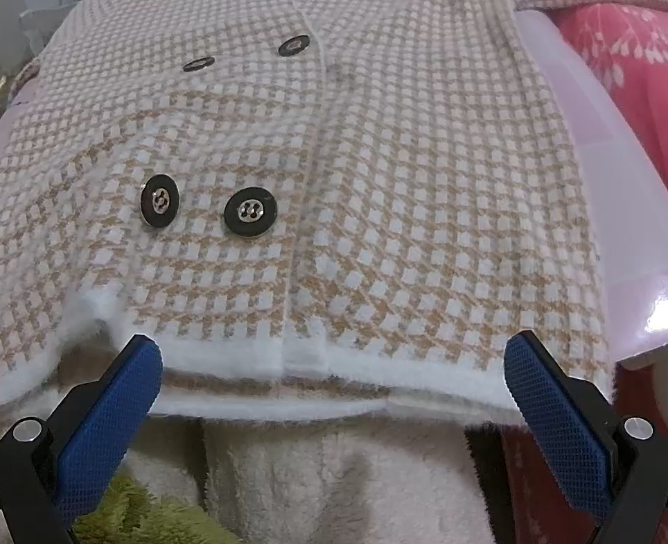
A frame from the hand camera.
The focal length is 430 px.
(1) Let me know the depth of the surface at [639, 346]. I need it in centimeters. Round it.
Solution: 17 centimeters.
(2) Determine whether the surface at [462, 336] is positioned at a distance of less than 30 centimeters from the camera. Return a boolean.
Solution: True
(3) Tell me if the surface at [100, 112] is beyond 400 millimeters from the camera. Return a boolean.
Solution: False
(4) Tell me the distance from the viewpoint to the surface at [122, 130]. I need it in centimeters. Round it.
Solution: 24 centimeters.
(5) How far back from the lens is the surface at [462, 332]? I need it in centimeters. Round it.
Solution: 18 centimeters.
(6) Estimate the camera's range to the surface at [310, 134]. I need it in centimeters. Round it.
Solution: 22 centimeters.
